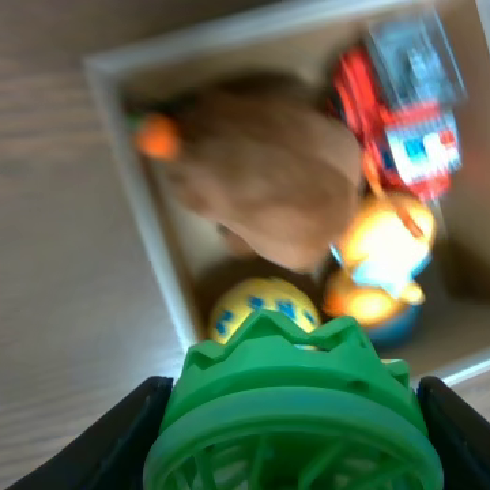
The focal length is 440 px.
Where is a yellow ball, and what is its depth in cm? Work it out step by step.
Position in the image: (274, 294)
Endpoints: (211, 314), (311, 301)
Size in pixels = √((311 - 211)² + (314 - 301)²) = 101 px
True size ≈ 5.7 cm
Depth = focal length × true size / size in pixels = 440 × 5.7 / 101 = 24.8 cm
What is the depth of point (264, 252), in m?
0.247
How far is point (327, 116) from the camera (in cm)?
22.7
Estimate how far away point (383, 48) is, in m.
0.219
